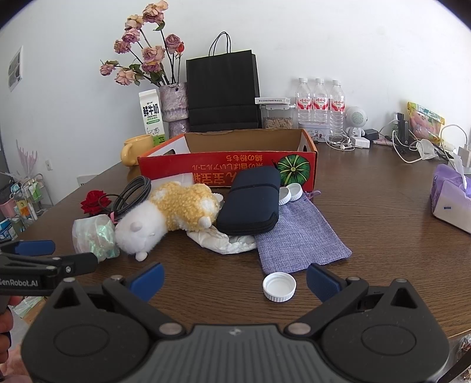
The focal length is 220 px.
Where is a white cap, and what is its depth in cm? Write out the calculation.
Location: (279, 286)
Edges: (262, 287), (296, 287)
Size in the image = 296 - 262 = 34 px
Actual size ≈ 3.1 cm
Distance from the camera = focal length · actual size / size in the image = 220 · 3.1 / 34 = 20.1 cm
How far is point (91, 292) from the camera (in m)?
0.07
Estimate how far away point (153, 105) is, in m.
0.70
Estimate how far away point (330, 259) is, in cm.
21.1
